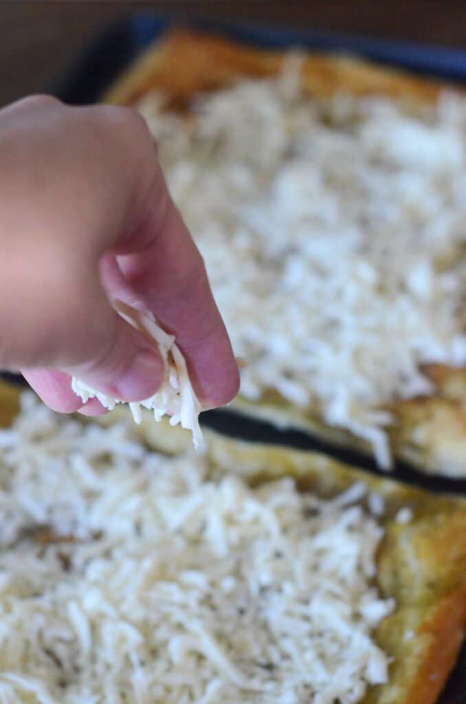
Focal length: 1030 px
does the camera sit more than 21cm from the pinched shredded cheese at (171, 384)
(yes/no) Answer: yes
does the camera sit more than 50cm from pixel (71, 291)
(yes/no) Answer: no
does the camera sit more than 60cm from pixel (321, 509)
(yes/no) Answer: no
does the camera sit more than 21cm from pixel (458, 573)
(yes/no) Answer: yes
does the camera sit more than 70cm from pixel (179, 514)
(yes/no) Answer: no
